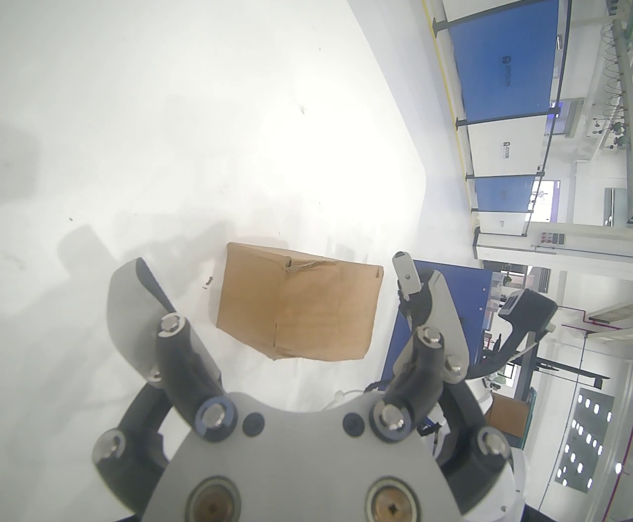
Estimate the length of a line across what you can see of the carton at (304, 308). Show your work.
Actual size ≈ 14.6 cm
Edge pixels: (210, 291), (373, 321)
Size in pixels = √((373 - 210)² + (321 - 291)²) = 166 px
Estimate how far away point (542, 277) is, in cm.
541.0
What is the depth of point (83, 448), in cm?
14.8
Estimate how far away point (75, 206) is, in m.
0.13
